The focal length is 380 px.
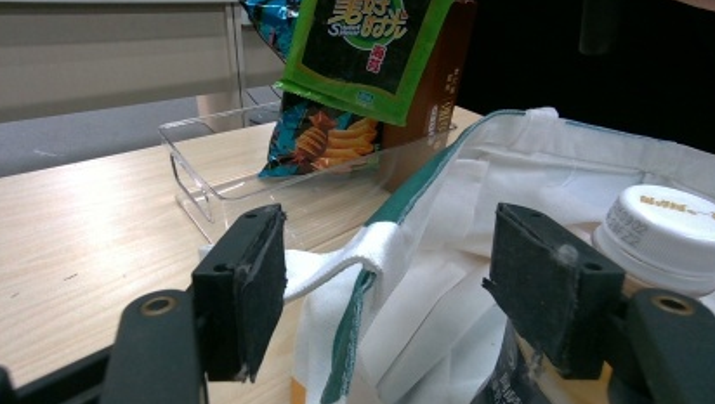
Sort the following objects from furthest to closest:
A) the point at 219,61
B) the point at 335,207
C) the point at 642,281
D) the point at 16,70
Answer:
the point at 219,61 > the point at 16,70 > the point at 335,207 > the point at 642,281

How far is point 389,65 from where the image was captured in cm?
31.2

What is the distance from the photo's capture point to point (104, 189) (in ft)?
1.264

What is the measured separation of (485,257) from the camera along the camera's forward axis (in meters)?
0.320

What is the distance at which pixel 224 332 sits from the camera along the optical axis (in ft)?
0.234

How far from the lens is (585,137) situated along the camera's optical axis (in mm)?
264

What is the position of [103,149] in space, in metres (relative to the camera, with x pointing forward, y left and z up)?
(1.774, 1.208, 0.247)

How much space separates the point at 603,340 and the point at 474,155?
0.612 feet

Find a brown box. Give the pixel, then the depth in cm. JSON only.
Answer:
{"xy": [434, 99], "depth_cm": 34.4}

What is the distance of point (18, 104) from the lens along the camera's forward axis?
122.3cm

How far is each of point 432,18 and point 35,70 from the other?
1.455 meters

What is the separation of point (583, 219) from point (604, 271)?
0.231 m

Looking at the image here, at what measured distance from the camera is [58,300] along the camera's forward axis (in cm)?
26.3

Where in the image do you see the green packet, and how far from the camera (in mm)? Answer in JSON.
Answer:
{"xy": [373, 39], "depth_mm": 306}

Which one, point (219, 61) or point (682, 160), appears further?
point (219, 61)

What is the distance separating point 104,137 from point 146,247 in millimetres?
1940

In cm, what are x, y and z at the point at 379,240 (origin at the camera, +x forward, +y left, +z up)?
(13.8, -0.8, -1.4)

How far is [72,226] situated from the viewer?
33.2 cm

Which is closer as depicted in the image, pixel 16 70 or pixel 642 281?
pixel 642 281

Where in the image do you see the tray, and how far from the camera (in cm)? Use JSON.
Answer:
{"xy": [252, 169], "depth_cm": 43.7}
